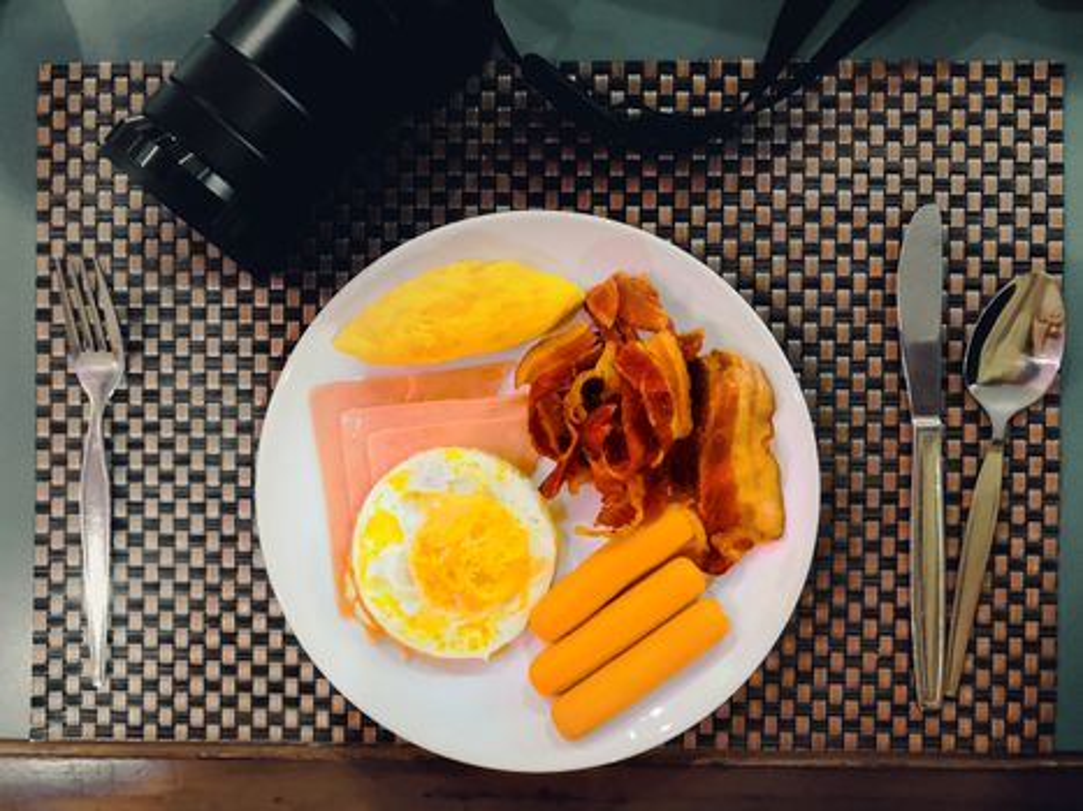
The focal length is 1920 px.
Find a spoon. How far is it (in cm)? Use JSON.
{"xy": [1000, 392], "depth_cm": 84.0}
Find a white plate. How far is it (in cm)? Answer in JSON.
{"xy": [502, 684], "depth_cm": 84.2}
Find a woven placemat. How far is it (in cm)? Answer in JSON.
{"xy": [701, 202], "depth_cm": 85.3}
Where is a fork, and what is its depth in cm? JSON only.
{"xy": [100, 388], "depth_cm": 85.7}
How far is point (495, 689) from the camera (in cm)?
84.2
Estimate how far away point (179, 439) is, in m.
0.864
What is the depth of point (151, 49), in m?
0.862
